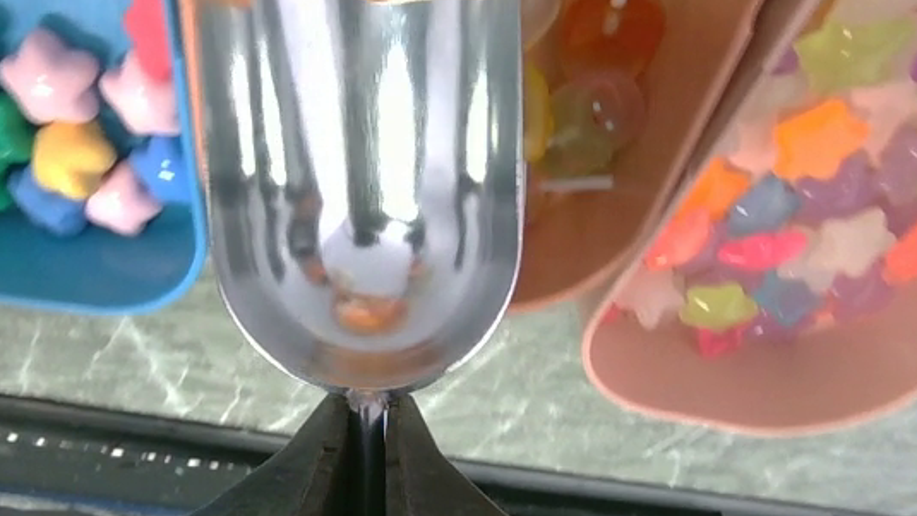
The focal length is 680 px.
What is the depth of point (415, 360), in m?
0.121
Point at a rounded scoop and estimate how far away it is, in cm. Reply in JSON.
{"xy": [359, 136], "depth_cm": 11.4}
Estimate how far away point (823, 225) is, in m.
0.183
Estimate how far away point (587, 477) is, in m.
0.328
